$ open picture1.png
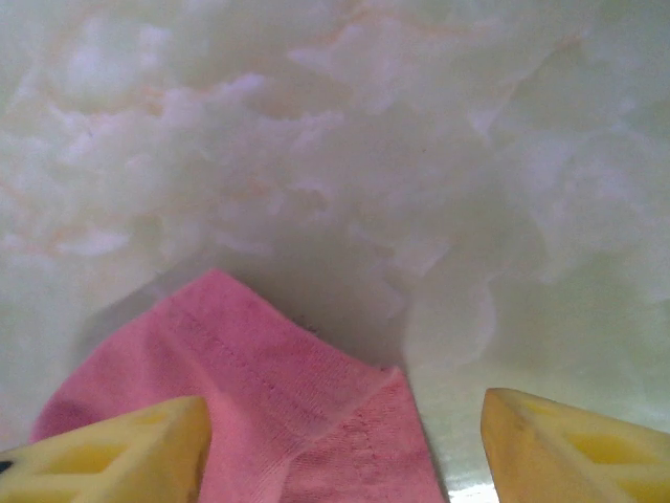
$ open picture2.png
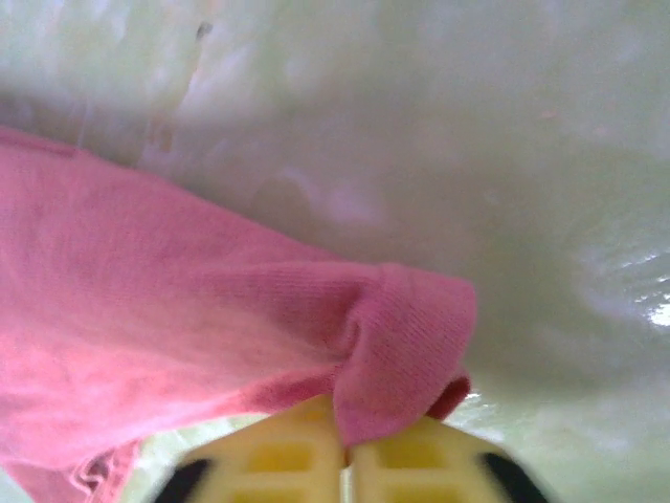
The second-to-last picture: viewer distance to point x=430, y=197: 10.7 centimetres
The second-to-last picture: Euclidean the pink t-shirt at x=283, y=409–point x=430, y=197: 6.7 centimetres
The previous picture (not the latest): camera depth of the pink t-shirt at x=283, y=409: 10.6 centimetres
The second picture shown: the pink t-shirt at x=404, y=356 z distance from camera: 7.9 centimetres
